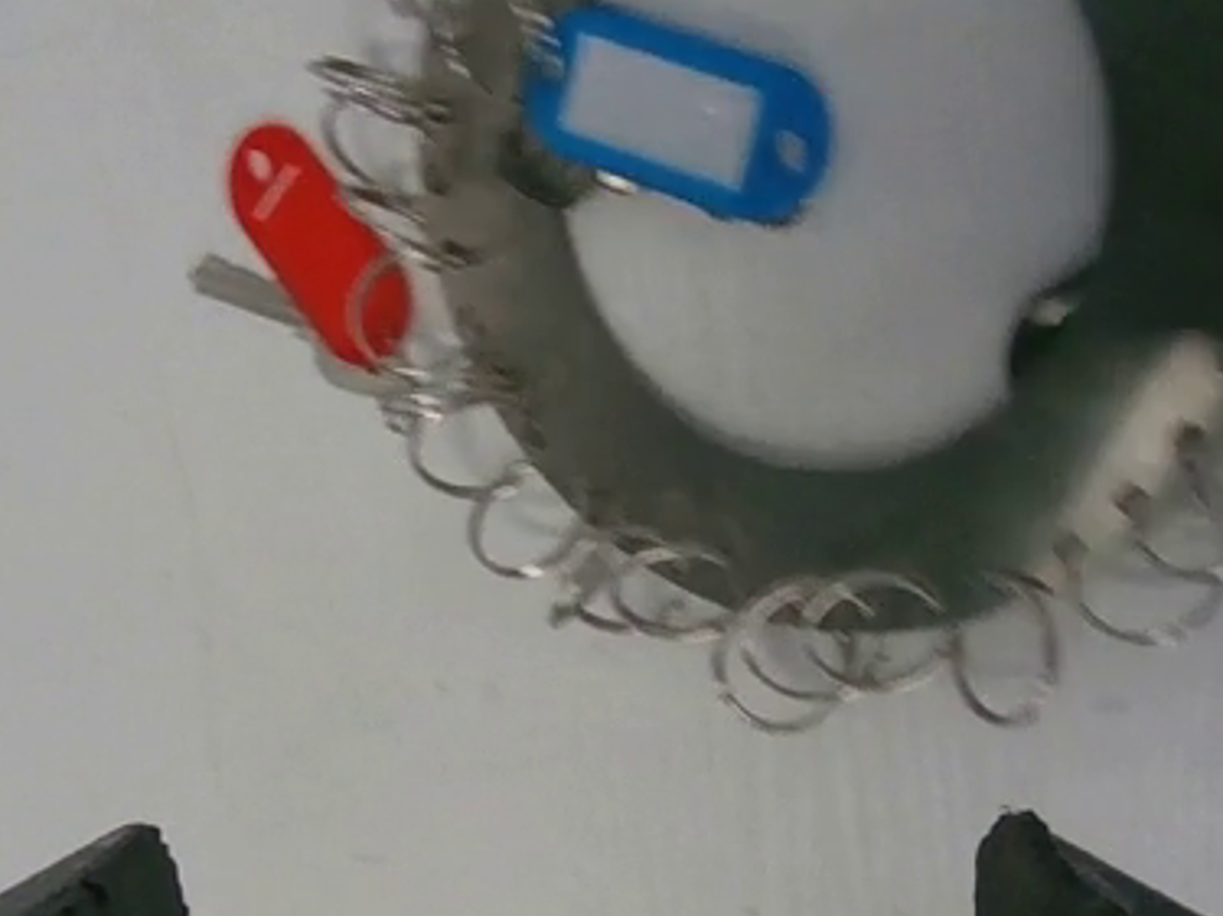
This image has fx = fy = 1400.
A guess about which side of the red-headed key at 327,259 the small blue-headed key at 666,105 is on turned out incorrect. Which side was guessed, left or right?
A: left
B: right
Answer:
A
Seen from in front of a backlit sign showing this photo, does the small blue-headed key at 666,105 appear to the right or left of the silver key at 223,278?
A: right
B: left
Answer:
A
